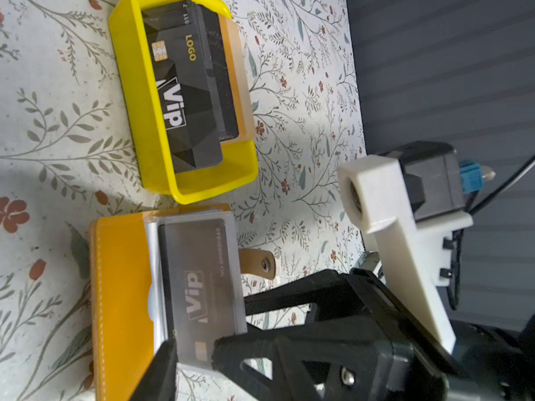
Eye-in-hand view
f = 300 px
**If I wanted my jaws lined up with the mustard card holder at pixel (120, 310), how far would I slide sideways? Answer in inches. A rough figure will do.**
2 in left or so.

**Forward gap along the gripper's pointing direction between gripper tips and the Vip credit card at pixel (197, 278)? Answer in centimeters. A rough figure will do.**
Approximately 8 cm.

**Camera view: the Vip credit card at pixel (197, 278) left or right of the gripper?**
Left, no doubt.

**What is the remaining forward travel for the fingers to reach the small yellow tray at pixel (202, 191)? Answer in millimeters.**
Roughly 110 mm ahead of the tips.

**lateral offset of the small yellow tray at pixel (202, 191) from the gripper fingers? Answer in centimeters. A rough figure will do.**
1 cm left.

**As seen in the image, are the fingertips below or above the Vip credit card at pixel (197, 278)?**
In the image, the fingertips are below the Vip credit card at pixel (197, 278).

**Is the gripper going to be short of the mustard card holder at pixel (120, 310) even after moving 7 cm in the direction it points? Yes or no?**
no

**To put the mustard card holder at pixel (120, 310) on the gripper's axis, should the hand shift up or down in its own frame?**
It's down.

